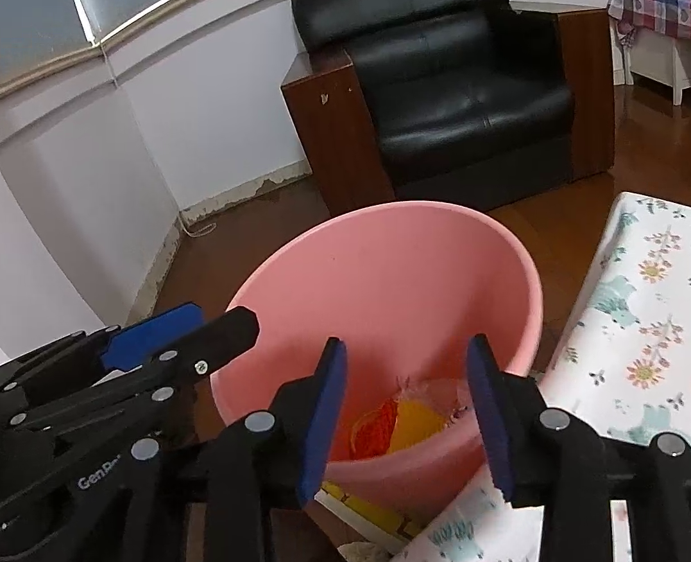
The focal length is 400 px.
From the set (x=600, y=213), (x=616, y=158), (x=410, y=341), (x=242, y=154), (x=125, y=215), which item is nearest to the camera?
(x=410, y=341)

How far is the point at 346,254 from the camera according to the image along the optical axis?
348 mm

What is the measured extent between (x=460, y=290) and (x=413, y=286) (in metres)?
0.045

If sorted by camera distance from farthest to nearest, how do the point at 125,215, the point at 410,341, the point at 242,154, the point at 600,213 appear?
the point at 242,154
the point at 125,215
the point at 600,213
the point at 410,341

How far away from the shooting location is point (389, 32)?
1.171 metres

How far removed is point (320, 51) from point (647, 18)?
1459 millimetres

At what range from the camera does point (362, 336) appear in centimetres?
39.0

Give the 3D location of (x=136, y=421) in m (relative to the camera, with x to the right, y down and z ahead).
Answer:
(-0.054, 0.036, 0.086)

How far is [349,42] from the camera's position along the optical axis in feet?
3.925

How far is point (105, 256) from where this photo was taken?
1.224m

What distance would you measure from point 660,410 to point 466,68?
129.7 centimetres

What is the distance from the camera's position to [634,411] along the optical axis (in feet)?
0.535

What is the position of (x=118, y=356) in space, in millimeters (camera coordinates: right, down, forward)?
(-107, 36, 160)

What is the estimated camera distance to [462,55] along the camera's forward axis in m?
1.152

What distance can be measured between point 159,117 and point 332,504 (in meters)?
1.679

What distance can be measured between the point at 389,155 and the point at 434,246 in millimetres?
676

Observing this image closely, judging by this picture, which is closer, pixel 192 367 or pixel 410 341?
pixel 192 367

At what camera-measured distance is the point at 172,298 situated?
4.584 feet

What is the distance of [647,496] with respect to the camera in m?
0.050

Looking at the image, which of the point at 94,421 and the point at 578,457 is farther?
the point at 94,421

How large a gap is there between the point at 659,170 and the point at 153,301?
1.889 metres

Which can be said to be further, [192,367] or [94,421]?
[192,367]

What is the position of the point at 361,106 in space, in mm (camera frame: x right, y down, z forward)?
(29, -409, 867)
